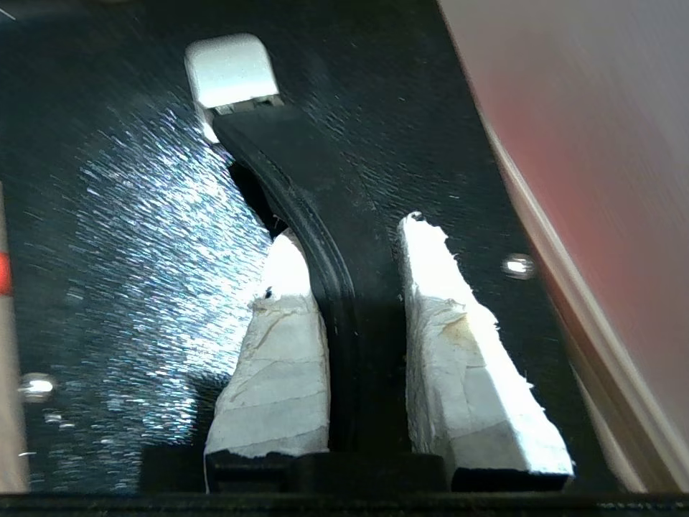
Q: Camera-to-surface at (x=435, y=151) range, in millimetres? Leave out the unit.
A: 136
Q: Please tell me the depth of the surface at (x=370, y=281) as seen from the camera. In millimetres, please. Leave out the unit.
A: 105
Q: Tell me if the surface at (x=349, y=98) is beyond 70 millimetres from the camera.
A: yes
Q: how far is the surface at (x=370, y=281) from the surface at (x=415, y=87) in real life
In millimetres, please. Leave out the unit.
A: 71
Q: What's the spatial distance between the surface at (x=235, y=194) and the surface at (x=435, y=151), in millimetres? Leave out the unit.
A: 60
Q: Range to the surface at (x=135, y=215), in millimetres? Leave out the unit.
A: 132
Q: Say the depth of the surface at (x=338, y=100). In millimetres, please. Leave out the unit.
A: 140
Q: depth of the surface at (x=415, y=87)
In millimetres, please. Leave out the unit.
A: 144
